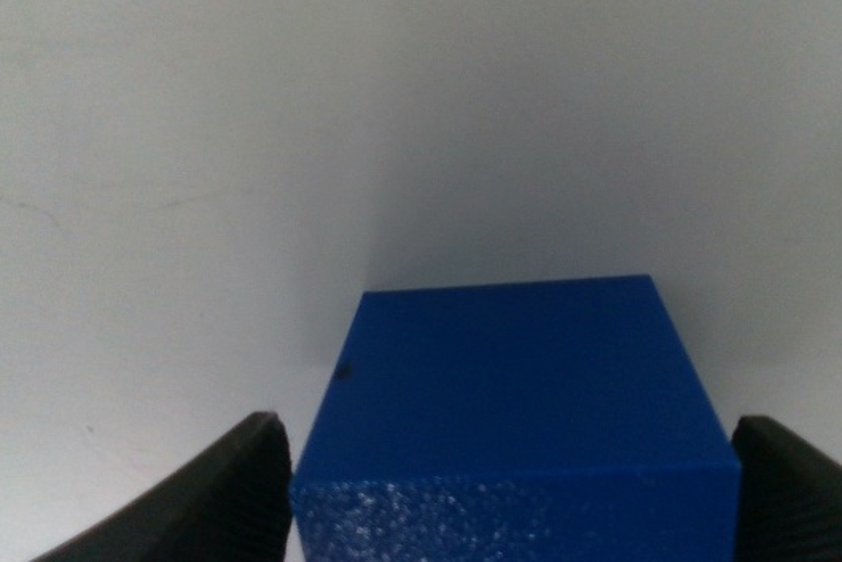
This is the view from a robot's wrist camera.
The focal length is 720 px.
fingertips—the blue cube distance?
~33mm

